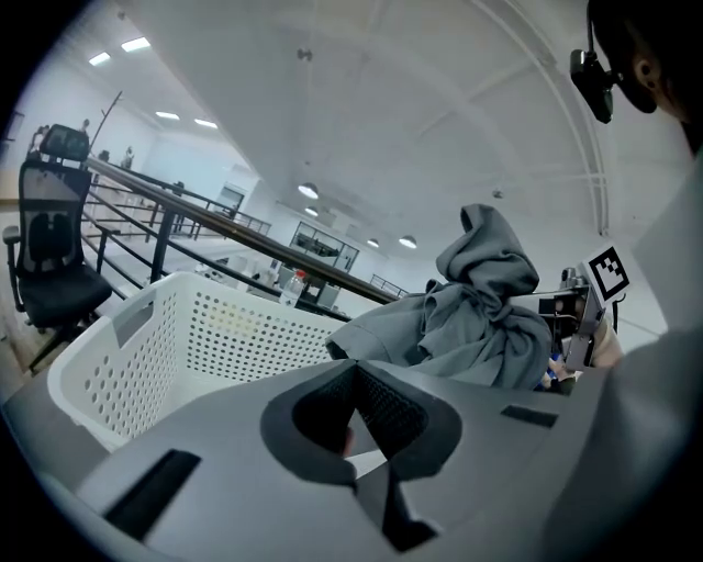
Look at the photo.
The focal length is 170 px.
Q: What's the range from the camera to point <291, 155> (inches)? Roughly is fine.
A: 154in
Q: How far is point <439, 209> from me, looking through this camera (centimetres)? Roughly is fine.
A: 408cm
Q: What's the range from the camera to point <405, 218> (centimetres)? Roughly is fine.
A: 528cm
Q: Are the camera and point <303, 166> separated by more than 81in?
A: yes
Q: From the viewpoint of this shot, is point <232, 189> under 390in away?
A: yes
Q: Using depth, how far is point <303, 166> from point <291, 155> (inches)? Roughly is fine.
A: 19in
